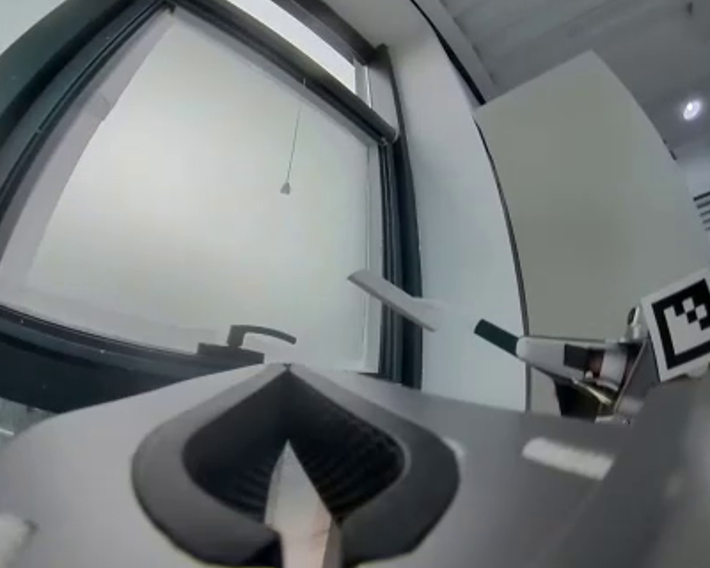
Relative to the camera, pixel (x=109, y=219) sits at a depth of 28.4 cm.
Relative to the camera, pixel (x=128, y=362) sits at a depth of 25.8 cm.
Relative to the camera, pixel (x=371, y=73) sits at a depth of 104.0 cm.
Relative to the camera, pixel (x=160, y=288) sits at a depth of 34.2 cm.
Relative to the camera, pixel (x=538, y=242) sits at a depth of 56.0 cm.
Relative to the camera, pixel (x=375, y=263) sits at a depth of 75.2 cm.
